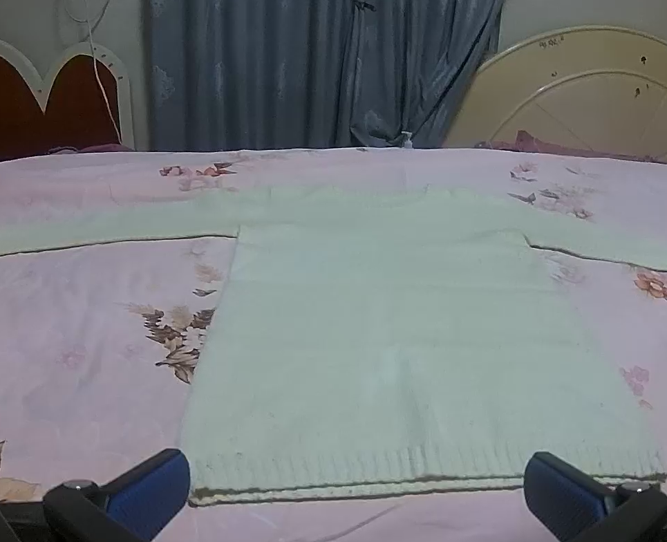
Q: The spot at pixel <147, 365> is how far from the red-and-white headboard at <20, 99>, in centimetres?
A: roughly 188.2 cm
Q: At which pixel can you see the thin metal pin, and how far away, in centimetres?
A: This image doesn't seem to have a thin metal pin in it.
